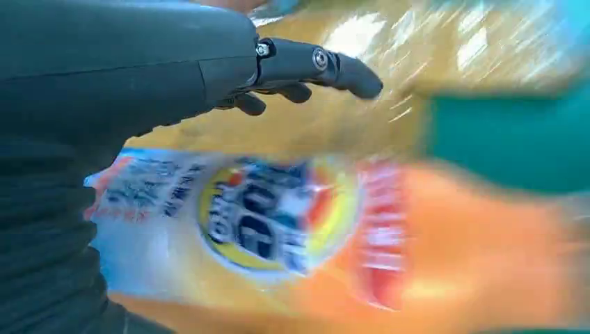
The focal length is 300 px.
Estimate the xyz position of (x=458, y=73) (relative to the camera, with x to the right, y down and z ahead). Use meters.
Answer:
(0.139, -0.083, 0.260)

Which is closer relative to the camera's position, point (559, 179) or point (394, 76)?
point (559, 179)

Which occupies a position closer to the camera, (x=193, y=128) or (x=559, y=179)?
(x=559, y=179)

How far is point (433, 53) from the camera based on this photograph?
28.0 centimetres

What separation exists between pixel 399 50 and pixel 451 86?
0.223 feet

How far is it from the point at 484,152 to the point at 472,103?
0.053 meters

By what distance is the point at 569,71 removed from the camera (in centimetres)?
24.2

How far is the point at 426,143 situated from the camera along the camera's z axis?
225mm

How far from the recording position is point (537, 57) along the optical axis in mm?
256

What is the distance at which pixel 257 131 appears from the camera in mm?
261

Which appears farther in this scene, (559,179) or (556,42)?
(556,42)

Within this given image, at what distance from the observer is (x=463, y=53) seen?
27.3 centimetres

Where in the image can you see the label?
[271,216]

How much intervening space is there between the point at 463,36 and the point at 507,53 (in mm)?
44

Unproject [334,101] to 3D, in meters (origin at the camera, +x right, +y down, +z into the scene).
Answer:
(0.031, -0.060, 0.267)

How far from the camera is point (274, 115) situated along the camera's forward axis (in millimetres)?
269

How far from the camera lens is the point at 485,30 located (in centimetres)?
29.0

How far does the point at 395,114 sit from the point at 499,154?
0.081 m
